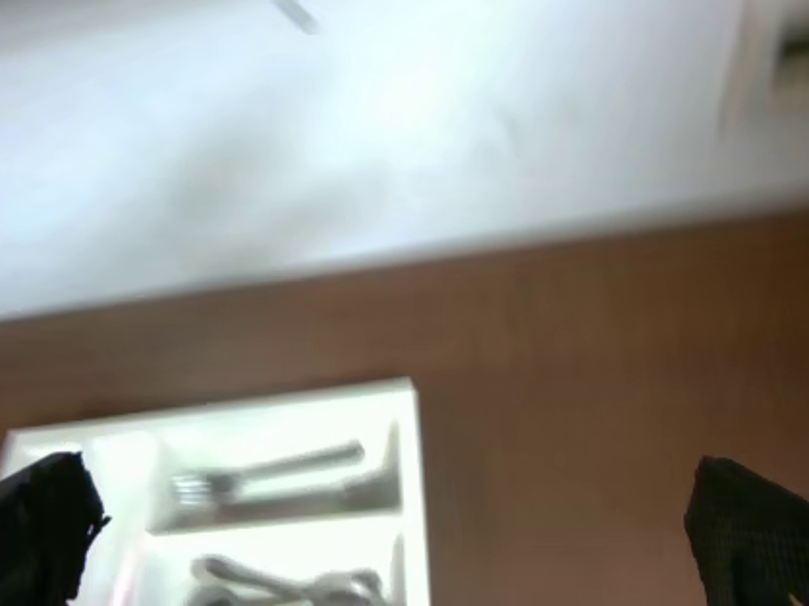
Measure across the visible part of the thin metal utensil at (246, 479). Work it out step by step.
Actual span ≈ 18.6 cm
Edge pixels: (176, 492), (361, 459)
Apparent span = √((361 - 176)² + (492 - 459)²) = 188 px
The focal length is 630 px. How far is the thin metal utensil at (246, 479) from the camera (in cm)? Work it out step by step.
Distance = focal length × actual span / apparent span = 630 × 18.6 / 188 = 62.3 cm
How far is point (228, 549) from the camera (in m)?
0.580
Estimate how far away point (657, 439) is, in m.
0.565
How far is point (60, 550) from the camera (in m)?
0.086
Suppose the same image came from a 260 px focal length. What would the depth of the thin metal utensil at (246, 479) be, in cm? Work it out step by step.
Distance = focal length × actual span / apparent span = 260 × 18.6 / 188 = 25.7 cm
